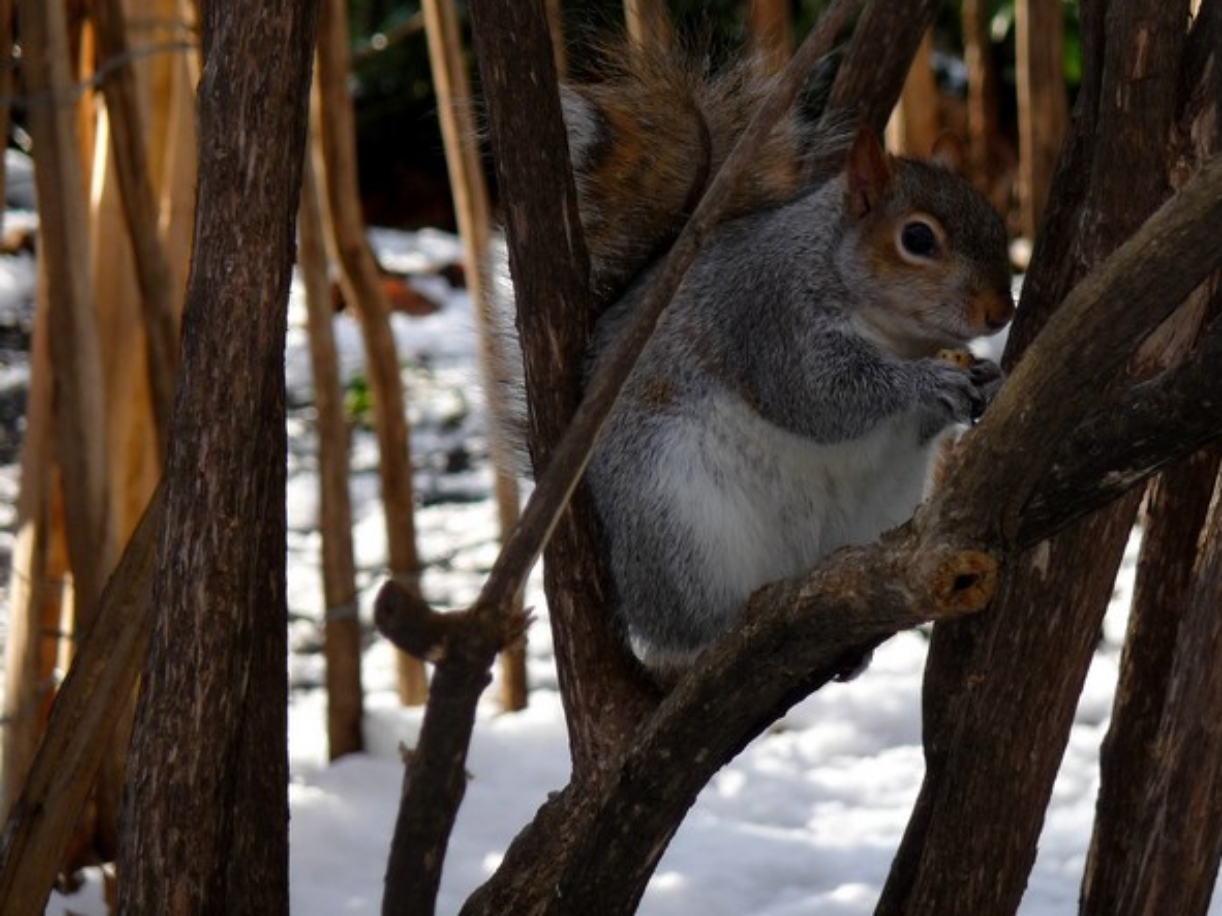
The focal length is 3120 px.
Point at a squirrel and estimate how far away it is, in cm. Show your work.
Position in the image: (766, 344)
Edges: (685, 666), (759, 77)
Span in the image = √((759 - 685)² + (666 - 77)²) = 594 px
Actual span ≈ 24.4 cm
Depth = focal length × actual span / span in the image = 3120 × 24.4 / 594 = 128.2 cm
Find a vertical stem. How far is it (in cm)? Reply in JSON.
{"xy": [364, 298], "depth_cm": 167.1}
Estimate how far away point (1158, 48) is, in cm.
105.1
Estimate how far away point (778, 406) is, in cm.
126.4
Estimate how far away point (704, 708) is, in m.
0.997
